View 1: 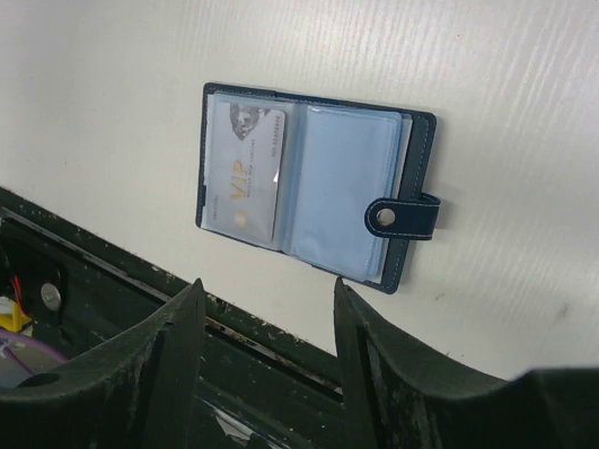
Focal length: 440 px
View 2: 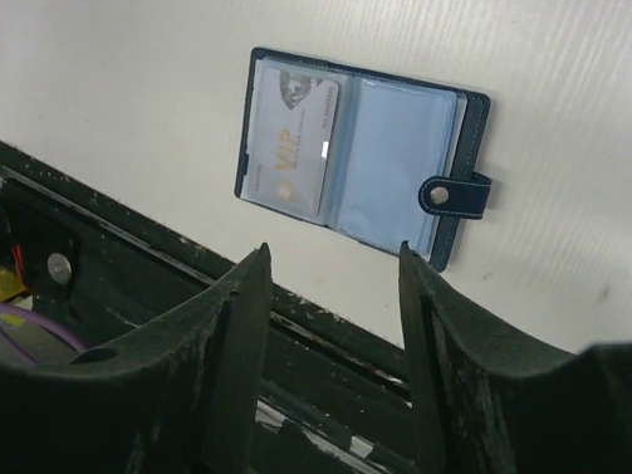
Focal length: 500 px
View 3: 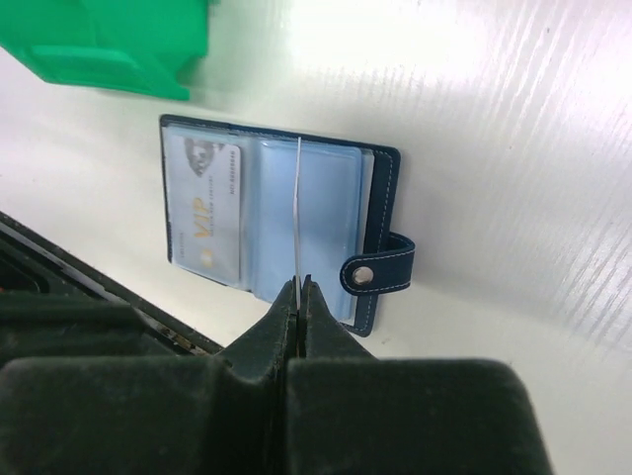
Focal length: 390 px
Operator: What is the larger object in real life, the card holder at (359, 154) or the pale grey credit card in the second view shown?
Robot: the card holder
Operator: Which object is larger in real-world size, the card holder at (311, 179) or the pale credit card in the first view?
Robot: the card holder
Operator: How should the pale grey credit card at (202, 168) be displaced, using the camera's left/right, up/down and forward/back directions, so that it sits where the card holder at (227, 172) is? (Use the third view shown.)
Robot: right 17 millimeters, down 4 millimeters, back 8 millimeters
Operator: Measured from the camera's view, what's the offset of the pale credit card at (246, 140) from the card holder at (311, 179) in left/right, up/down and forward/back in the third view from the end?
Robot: left 41 millimeters, up 28 millimeters, forward 16 millimeters
